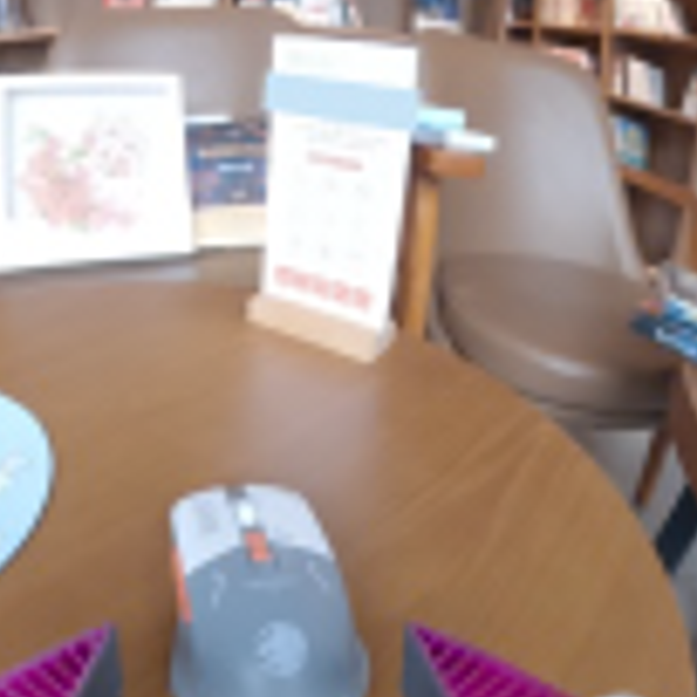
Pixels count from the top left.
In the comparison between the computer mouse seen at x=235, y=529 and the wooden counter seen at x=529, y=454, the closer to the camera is the computer mouse.
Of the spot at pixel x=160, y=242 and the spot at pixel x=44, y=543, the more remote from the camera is the spot at pixel x=160, y=242.
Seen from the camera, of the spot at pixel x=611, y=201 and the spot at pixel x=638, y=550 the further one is the spot at pixel x=611, y=201.
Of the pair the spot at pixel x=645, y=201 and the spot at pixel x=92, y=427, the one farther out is the spot at pixel x=645, y=201.
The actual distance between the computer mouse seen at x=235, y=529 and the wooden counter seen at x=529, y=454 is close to 20.1 centimetres.
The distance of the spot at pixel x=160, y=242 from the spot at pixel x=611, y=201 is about 86.8 centimetres.
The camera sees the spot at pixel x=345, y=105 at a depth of 37.0 centimetres.
